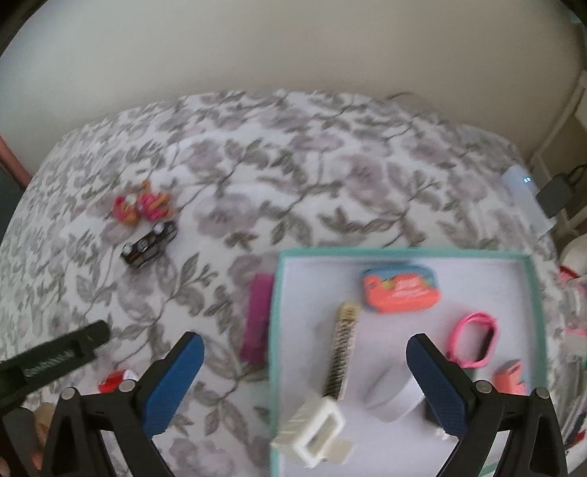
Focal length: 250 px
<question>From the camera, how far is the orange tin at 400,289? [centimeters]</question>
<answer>18.8 cm</answer>
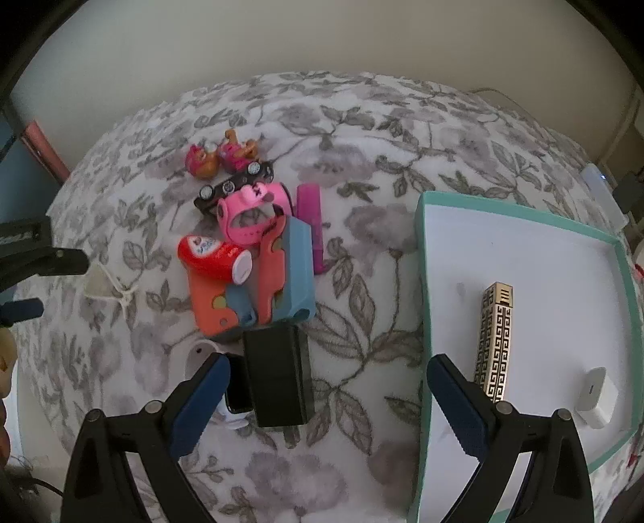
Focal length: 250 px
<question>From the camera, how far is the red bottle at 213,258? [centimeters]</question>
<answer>13.8 cm</answer>
